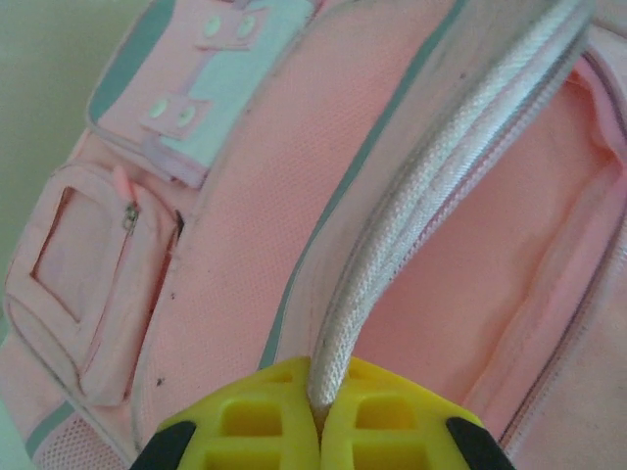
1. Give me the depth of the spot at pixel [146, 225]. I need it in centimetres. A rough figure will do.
From the viewpoint of this photo, the spot at pixel [146, 225] is 19 centimetres away.
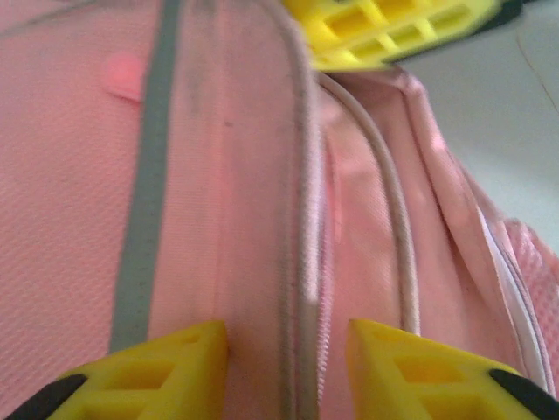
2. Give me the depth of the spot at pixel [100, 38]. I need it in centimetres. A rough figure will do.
From the viewpoint of this photo, the spot at pixel [100, 38] is 10 centimetres away.
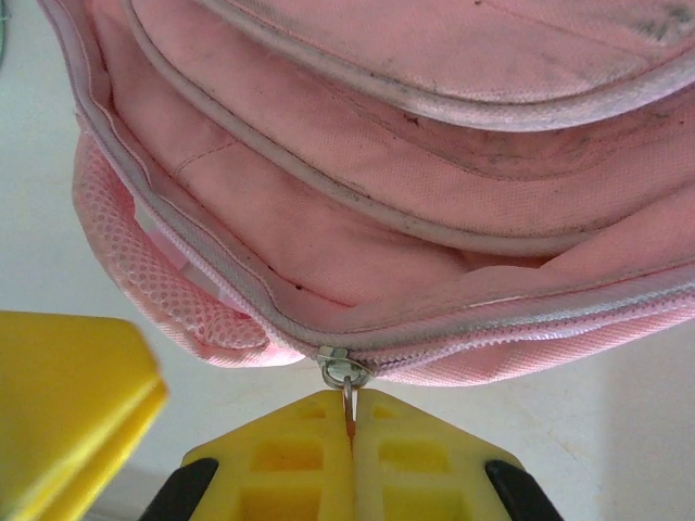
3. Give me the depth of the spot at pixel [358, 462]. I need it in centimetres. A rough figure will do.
From the viewpoint of this photo, the spot at pixel [358, 462] is 6 centimetres away.
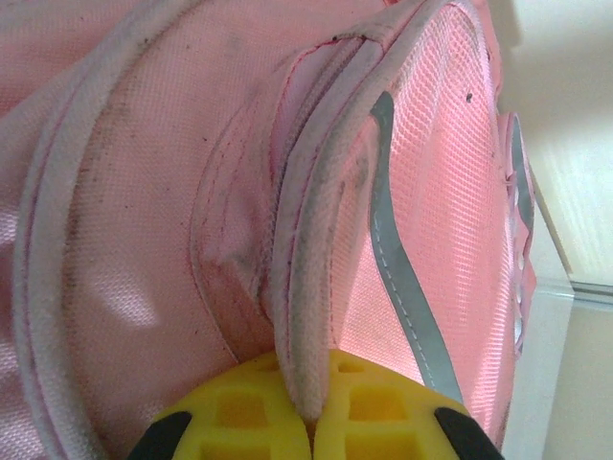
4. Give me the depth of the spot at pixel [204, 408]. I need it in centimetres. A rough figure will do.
From the viewpoint of this photo, the spot at pixel [204, 408] is 6 centimetres away.
